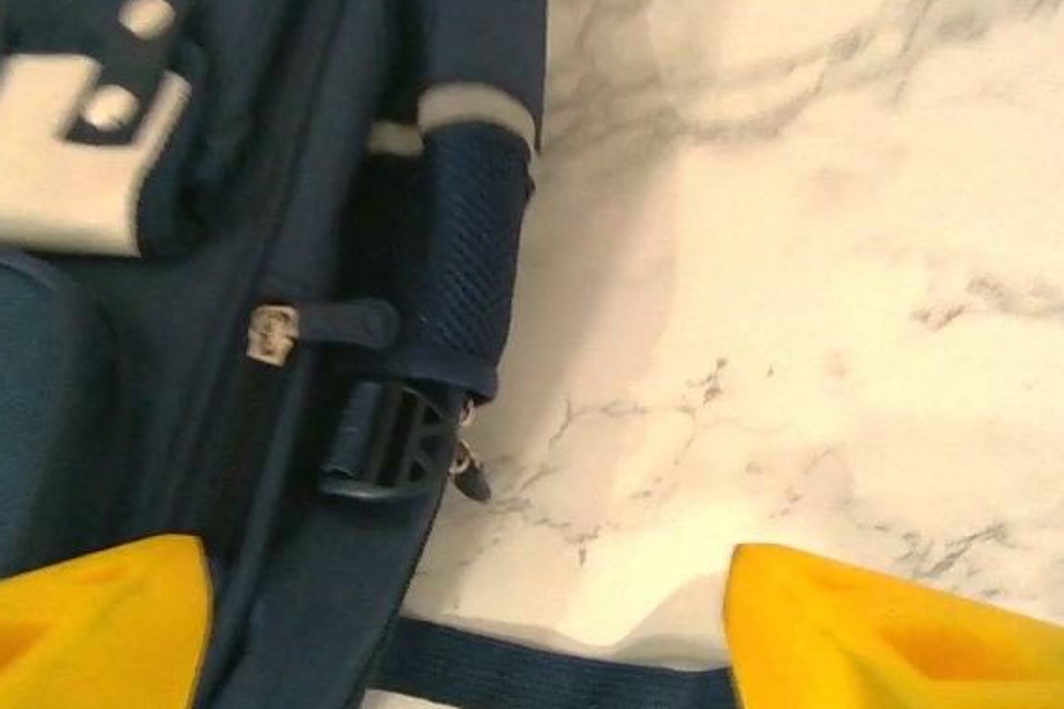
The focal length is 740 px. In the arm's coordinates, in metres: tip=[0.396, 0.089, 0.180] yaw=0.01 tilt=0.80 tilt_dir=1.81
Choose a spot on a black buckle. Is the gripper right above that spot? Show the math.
Black buckle: pixel (393, 439)
Going straight down, the gripper lands at: (582, 564)
Error right in the picture ≈ -0.040 m
Error up in the picture ≈ 0.031 m
Picture right, in the arm's axes = (cos(yaw), sin(yaw)) = (cos(0.01), sin(0.01)) = (1.000, 0.010)
Picture up, in the arm's axes = (-sin(yaw), cos(yaw)) = (-0.010, 1.000)
Move = error right · picture right + error up · picture up = -0.040 · (1.000, 0.010) + 0.031 · (-0.010, 1.000) = (-0.040, 0.031) m
Target = tip + move = (0.396, 0.089) + (-0.040, 0.031) = (0.356, 0.120) m
Length of the move = √((-0.040)² + 0.031²) = 0.051 m
Lined up (within 0.02 m)? 0.051 ≥ 0.02, so no
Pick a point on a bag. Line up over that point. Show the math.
Bag: pixel (172, 298)
Going straight down, the gripper lands at: (582, 564)
Error right in the picture ≈ -0.093 m
Error up in the picture ≈ 0.066 m
Picture right, in the arm's axes = (cos(yaw), sin(yaw)) = (cos(0.01), sin(0.01)) = (1.000, 0.010)
Picture up, in the arm's axes = (-sin(yaw), cos(yaw)) = (-0.010, 1.000)
Move = error right · picture right + error up · picture up = -0.093 · (1.000, 0.010) + 0.066 · (-0.010, 1.000) = (-0.094, 0.065) m
Target = tip + move = (0.396, 0.089) + (-0.094, 0.065) = (0.302, 0.154) m
Length of the move = √((-0.094)² + 0.065²) = 0.114 m
Lined up already (within 0.02 m)? 0.114 ≥ 0.02, so no
